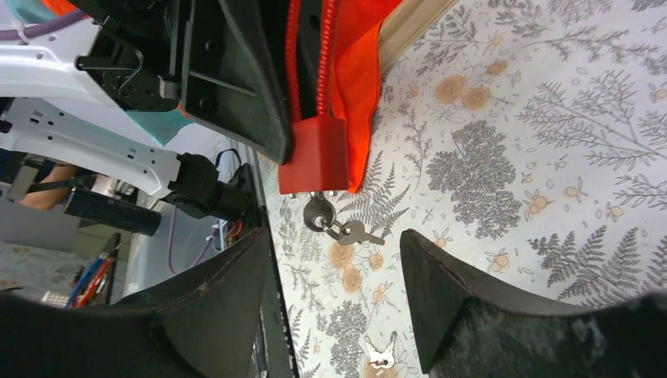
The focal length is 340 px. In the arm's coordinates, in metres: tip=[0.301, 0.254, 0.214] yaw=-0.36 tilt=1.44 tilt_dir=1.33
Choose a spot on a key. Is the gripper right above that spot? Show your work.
Key: pixel (318, 213)
Going straight down, the gripper lands at: (334, 234)
Error right in the picture ~ -0.002 m
Error up in the picture ~ 0.008 m
Picture right, in the arm's axes = (cos(yaw), sin(yaw)) = (cos(-0.36), sin(-0.36)) = (0.936, -0.352)
Picture up, in the arm's axes = (-sin(yaw), cos(yaw)) = (0.352, 0.936)
Move = error right * picture right + error up * picture up = -0.002 * (0.936, -0.352) + 0.008 * (0.352, 0.936) = (0.001, 0.008) m
New position = tip + move = (0.301, 0.254) + (0.001, 0.008) = (0.302, 0.262) m
Length of the move = sqrt(0.001**2 + 0.008**2) = 0.008 m
Lined up (within 0.02 m)? 0.008 < 0.02, so yes
